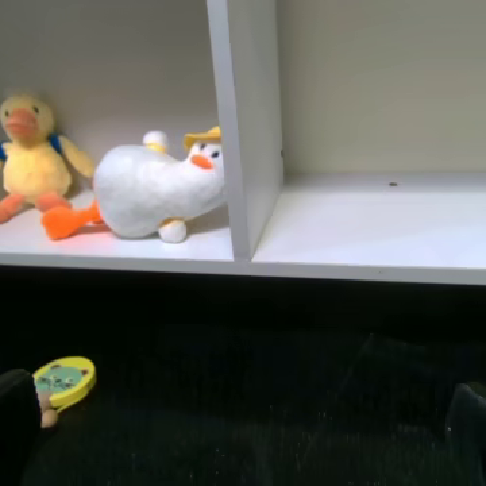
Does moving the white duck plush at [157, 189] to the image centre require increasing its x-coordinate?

yes

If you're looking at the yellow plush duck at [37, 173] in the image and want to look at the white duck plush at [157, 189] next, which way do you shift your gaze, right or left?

right

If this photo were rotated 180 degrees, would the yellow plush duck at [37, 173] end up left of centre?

no

